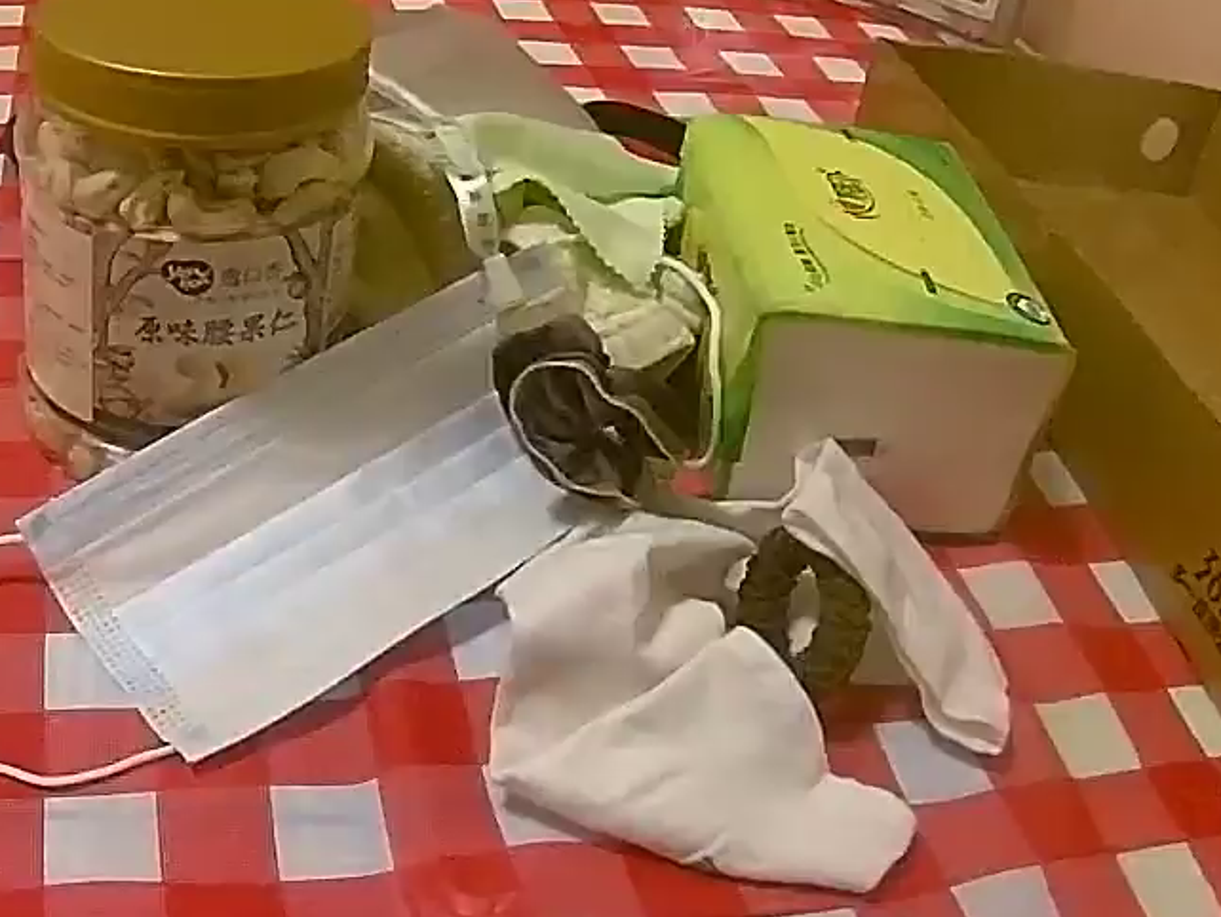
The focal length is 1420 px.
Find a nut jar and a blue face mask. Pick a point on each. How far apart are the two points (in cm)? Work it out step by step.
Nut jar: pixel (191, 134), depth ≈ 34.0 cm
Blue face mask: pixel (253, 556), depth ≈ 39.1 cm
Gap across the image ≈ 10.5 cm
Depth gap = 39.1 - 34.0 = 5.1 cm
Straight-line distance = √(gap across the image² + depth gap²) = √(10.5² + 5.1²) = 11.7 cm
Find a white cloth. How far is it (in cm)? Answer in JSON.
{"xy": [645, 718], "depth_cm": 34.2}
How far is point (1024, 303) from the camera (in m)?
0.383
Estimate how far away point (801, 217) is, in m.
0.402
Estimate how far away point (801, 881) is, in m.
0.334
